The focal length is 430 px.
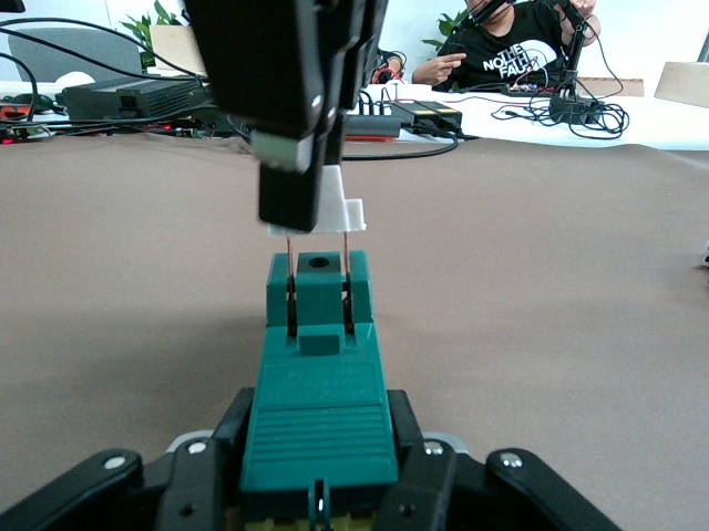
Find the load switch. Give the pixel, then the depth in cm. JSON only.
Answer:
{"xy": [319, 387], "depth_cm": 14.0}

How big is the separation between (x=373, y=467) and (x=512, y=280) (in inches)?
7.11

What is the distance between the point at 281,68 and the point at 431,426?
13.4cm

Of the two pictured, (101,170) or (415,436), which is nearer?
(415,436)

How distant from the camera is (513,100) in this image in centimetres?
103.6

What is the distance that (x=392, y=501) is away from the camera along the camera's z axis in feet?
0.286

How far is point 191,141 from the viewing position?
1.841 feet

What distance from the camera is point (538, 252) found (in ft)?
0.979

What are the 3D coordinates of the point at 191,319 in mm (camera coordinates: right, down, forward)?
(-86, 25, 222)

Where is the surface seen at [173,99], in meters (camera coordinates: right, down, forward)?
(-0.281, -0.261, 0.650)

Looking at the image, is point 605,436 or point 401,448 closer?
point 401,448

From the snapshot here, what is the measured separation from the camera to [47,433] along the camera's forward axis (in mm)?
158

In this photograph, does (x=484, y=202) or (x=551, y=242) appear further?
(x=484, y=202)

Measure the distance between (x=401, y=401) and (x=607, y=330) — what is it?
137 millimetres

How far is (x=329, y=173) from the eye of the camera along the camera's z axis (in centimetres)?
16.6

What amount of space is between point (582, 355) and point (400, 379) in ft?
0.296

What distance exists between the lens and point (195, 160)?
18.91 inches

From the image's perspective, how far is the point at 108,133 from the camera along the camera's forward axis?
580 mm
